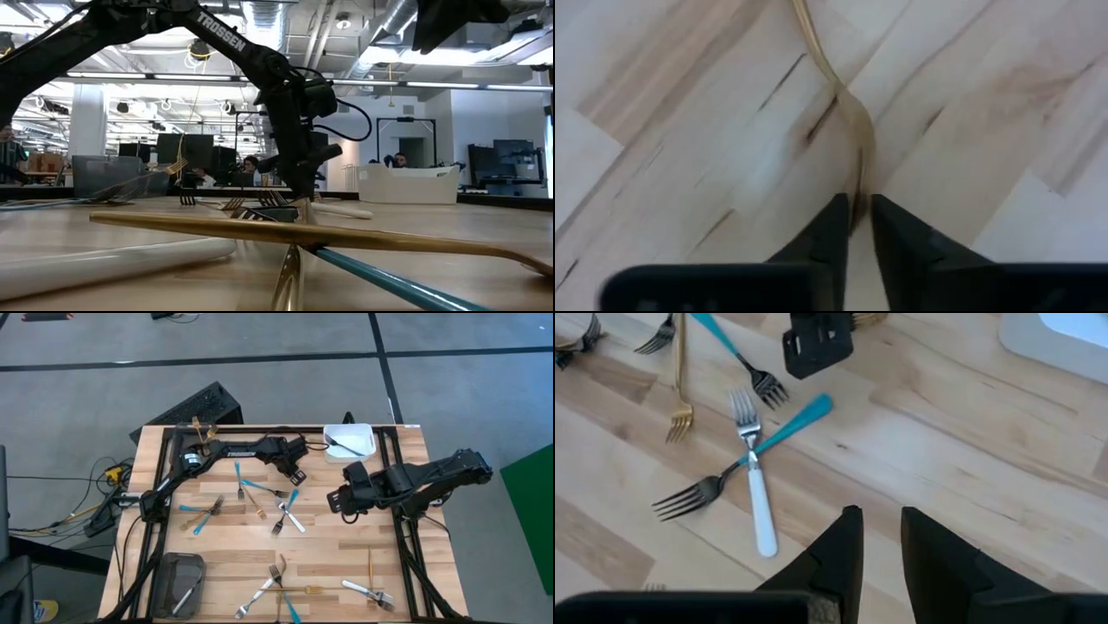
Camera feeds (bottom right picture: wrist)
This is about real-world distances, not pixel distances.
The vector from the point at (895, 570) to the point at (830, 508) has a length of 8.2 cm.
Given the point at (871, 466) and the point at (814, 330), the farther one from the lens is the point at (871, 466).
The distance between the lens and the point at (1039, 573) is 29.1 cm.
